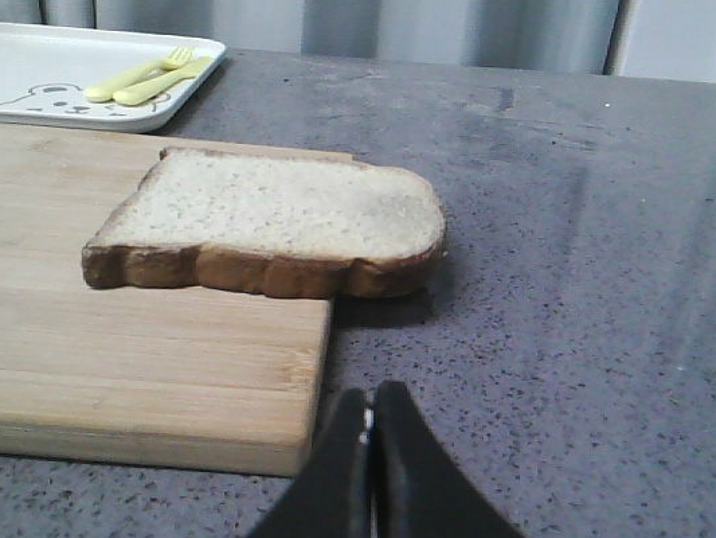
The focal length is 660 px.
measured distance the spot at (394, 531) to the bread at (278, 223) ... 210 mm
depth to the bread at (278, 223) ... 273 mm
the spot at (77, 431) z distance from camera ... 193 mm
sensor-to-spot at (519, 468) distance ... 207 mm
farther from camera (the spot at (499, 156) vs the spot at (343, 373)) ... the spot at (499, 156)
